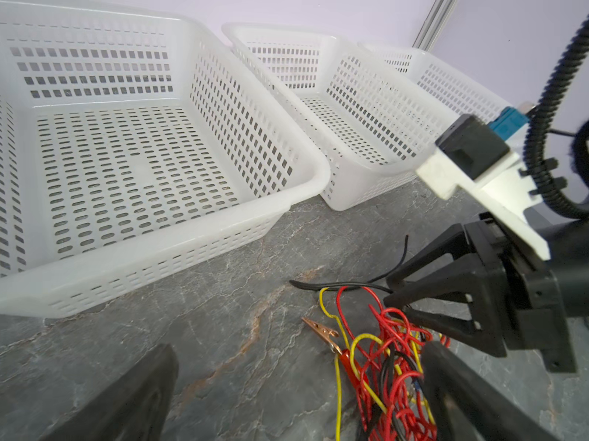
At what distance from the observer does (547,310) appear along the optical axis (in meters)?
0.138

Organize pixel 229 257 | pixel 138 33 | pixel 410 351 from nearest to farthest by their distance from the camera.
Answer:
1. pixel 410 351
2. pixel 229 257
3. pixel 138 33

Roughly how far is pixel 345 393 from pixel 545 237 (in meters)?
0.182

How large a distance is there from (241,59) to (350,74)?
233 mm

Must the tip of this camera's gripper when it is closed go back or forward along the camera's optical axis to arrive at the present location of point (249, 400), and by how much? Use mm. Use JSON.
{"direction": "forward", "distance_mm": 97}

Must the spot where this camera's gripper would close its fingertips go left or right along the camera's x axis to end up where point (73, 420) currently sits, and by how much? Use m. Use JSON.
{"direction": "left", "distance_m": 0.053}

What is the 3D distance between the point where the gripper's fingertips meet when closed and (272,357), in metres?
0.134

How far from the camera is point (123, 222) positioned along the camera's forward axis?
24.6 centimetres

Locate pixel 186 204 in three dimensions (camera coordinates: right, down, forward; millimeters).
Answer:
(-120, -17, 278)

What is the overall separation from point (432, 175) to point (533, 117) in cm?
5.4

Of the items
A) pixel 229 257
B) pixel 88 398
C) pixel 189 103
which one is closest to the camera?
pixel 88 398

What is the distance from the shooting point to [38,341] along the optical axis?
181 millimetres

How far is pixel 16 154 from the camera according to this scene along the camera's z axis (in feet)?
0.804

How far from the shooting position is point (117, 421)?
0.067 metres

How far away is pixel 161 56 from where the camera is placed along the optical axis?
13.78 inches

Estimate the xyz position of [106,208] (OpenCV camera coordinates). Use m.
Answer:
(-0.188, -0.011, 0.249)

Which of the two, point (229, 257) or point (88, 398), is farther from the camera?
point (229, 257)

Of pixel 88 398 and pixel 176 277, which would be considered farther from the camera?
pixel 176 277

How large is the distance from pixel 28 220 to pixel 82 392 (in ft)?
0.479

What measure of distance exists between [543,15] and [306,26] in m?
0.467

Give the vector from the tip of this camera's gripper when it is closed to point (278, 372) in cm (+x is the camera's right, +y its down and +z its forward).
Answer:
(-1.2, 6.9, 11.4)

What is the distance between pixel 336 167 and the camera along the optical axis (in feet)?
0.906

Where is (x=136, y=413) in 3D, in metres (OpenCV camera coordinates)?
(-0.048, 0.054, 0.076)

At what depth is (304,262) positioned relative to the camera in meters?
0.280

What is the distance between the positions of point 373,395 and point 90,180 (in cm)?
33.6

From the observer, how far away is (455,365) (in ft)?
0.265

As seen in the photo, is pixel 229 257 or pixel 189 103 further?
pixel 189 103
